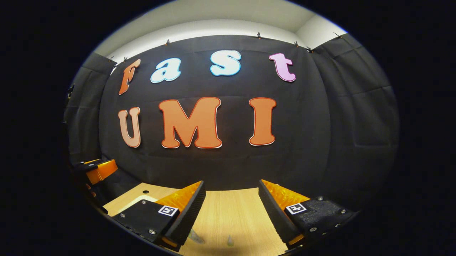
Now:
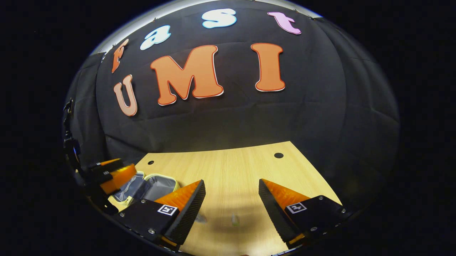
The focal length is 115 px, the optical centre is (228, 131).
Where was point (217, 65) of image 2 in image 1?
[219, 120]
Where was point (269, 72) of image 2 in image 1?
[262, 128]
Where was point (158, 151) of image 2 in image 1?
[153, 183]
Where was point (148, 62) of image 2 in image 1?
[157, 100]
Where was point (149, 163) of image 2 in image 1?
[143, 191]
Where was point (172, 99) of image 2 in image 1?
[175, 144]
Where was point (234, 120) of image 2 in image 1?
[228, 168]
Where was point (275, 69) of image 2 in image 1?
[268, 124]
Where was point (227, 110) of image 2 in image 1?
[223, 159]
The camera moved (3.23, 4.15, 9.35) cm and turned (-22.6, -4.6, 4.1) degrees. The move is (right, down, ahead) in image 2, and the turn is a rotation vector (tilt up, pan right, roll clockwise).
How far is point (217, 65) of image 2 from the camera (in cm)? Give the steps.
Match in image 1: (219, 120)
Lens distortion: too large to triangulate
Estimated depth ≈ 43.2 cm
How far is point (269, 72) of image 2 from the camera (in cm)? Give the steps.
Match in image 1: (262, 128)
Lens distortion: too large to triangulate
Estimated depth ≈ 44.7 cm
